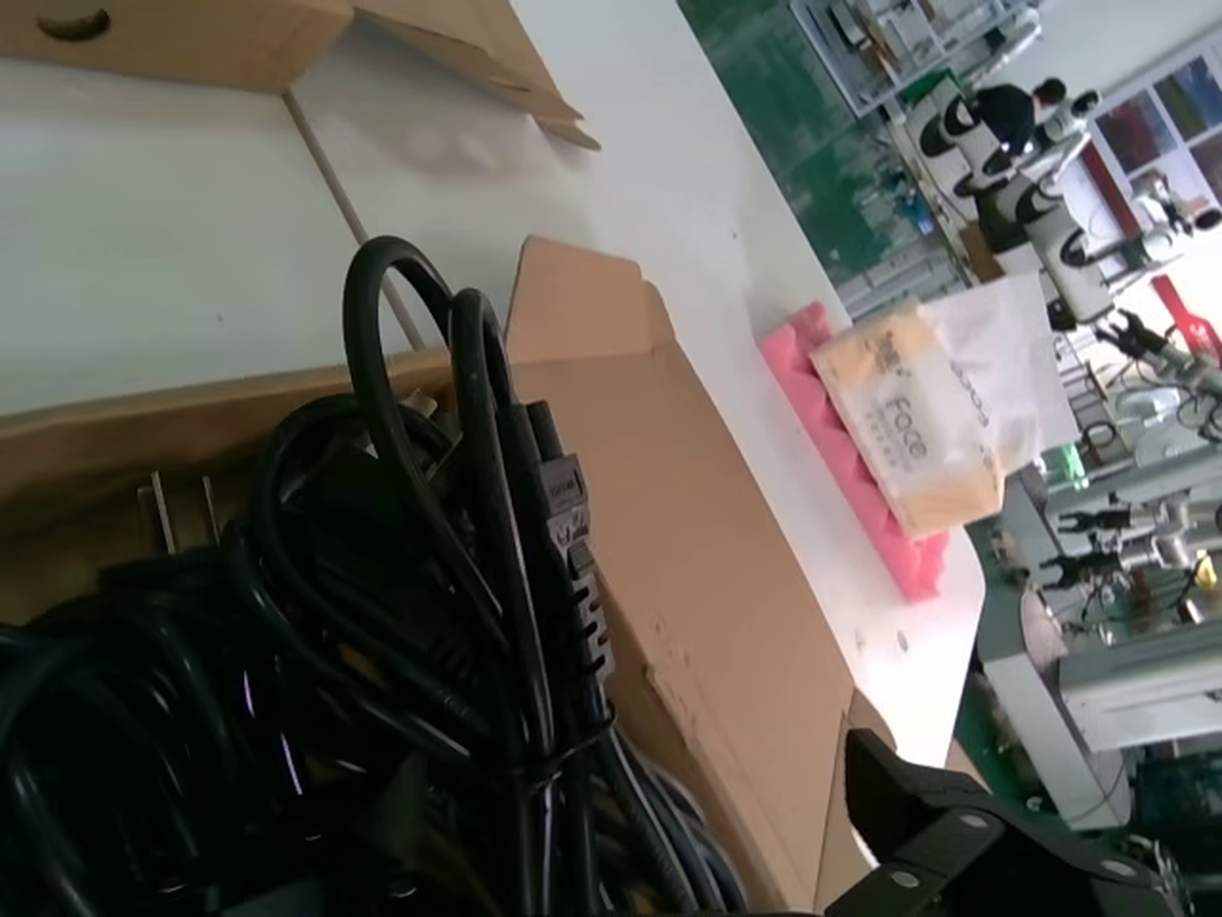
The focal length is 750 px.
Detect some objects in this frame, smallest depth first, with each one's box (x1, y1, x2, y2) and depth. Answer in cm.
- brown cardboard box: [0, 239, 880, 911]; 30.3 cm
- white plastic bag: [813, 277, 1077, 537]; 50.4 cm
- pink foam: [760, 304, 949, 602]; 54.6 cm

